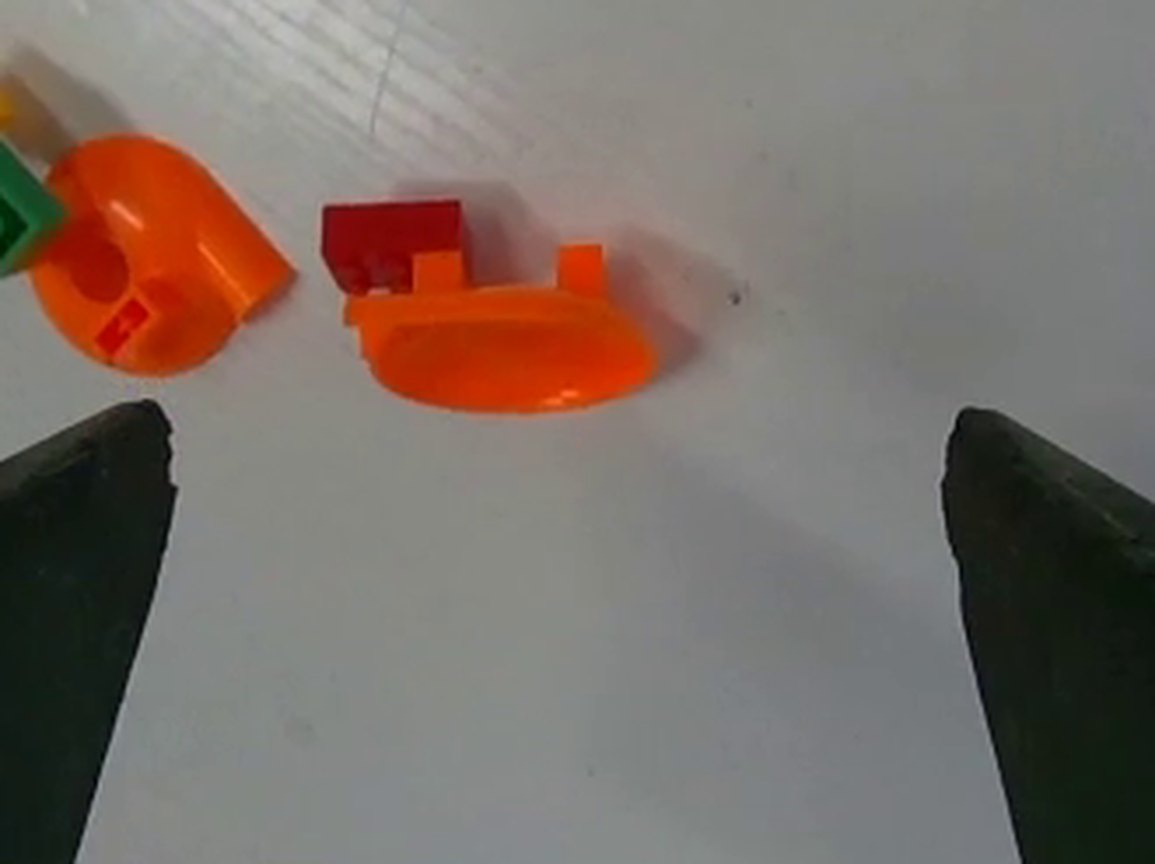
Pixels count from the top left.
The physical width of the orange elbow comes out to 4.6 centimeters.
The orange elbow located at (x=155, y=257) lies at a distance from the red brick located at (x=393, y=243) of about 5.2 centimeters.
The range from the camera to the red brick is 23.3 centimeters.
